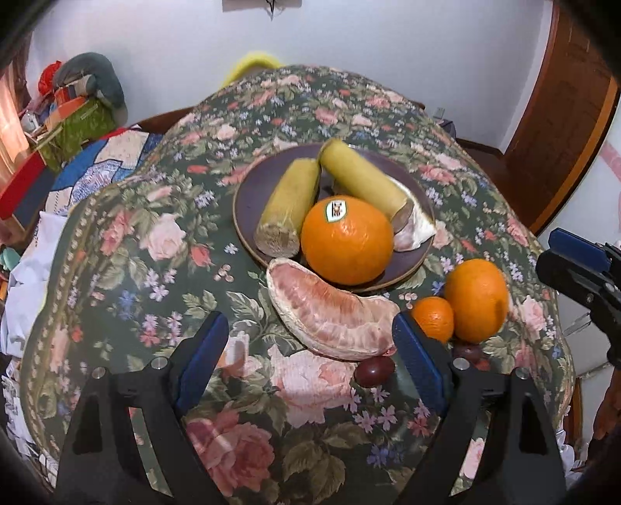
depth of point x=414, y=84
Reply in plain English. Point x=414, y=84 is at a depth of 46.6 inches.
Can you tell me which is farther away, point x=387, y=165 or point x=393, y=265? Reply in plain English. For point x=387, y=165 versus point x=393, y=265, the deeper object is point x=387, y=165.
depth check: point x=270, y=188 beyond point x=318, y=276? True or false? true
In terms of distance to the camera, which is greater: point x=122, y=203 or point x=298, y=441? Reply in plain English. Between point x=122, y=203 and point x=298, y=441, the greater distance from the camera belongs to point x=122, y=203.
